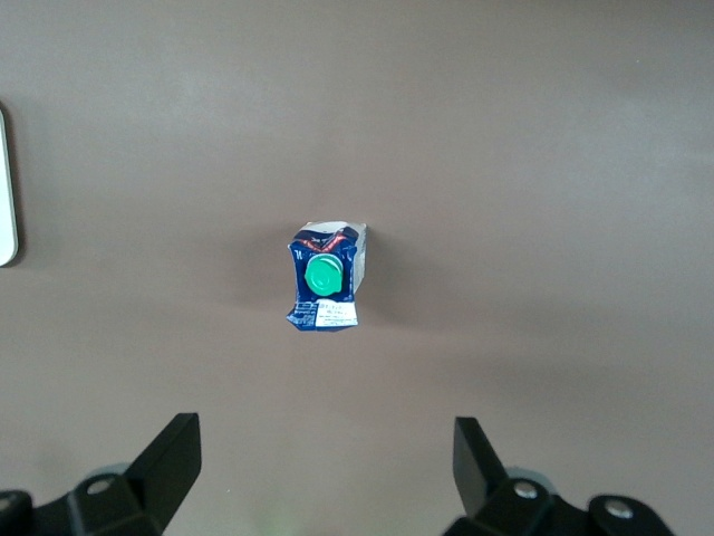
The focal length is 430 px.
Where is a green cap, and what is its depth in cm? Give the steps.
Location: (324, 274)
Endpoints: (322, 296), (325, 254)
Apparent span = sqrt((325 - 322)^2 + (296 - 254)^2) = 42 px
Physical span: about 3.6 cm
Depth = focal length * physical span / apparent span = 430 * 3.6 / 42 = 36.9 cm
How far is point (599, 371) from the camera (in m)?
0.577
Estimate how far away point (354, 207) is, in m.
0.544
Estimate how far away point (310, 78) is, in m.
0.515
